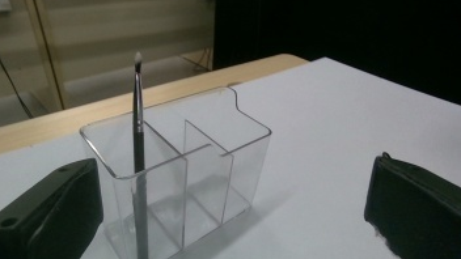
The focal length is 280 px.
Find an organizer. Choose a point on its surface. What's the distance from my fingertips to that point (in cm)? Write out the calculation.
Where the fingertips would meet: at (230, 166), depth ≈ 11.2 cm
Organizer: at (201, 198), depth ≈ 20.1 cm
Forward = object depth − fingertip depth = 20.1 − 11.2 = 8.9 cm
Right of the fingertips ≈ -1.2 cm
Down from the fingertips ≈ 2.8 cm
Distance = √(forward² + right² + down²) = √(8.9² + (-1.2)² + 2.8²) = 9.4 cm
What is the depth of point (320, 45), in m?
1.198
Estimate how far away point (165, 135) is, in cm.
22.7
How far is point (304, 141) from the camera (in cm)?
36.3
